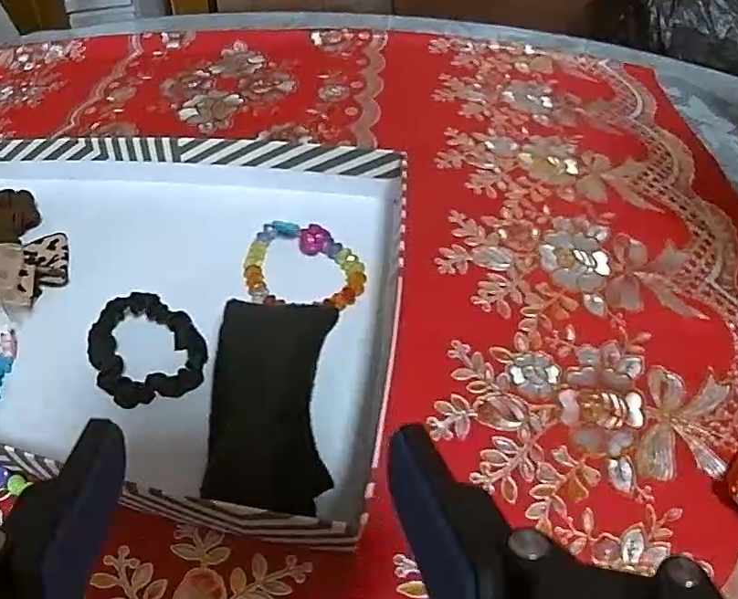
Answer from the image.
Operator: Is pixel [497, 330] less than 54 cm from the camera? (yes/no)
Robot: Yes
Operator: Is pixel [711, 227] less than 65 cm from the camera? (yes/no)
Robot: Yes
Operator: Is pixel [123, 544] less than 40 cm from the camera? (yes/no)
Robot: Yes
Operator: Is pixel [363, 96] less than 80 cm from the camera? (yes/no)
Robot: Yes
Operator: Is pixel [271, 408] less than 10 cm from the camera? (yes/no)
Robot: No
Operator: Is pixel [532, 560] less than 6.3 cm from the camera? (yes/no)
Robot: No
